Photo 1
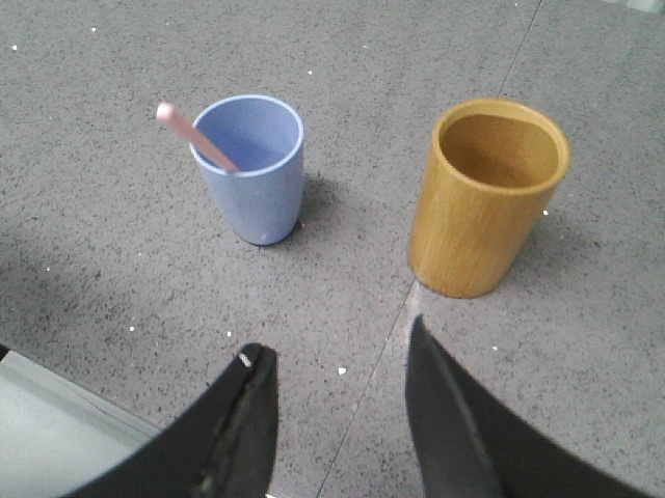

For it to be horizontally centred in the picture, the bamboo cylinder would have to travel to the left.
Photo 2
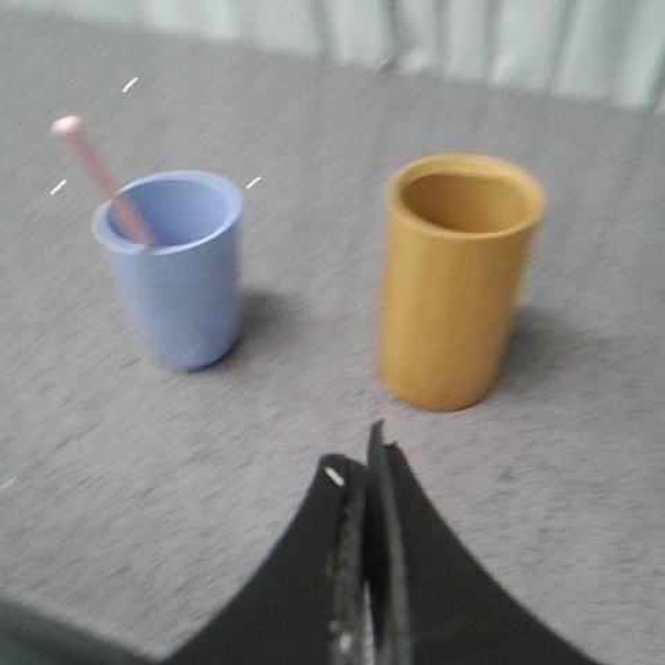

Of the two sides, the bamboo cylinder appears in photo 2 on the right.
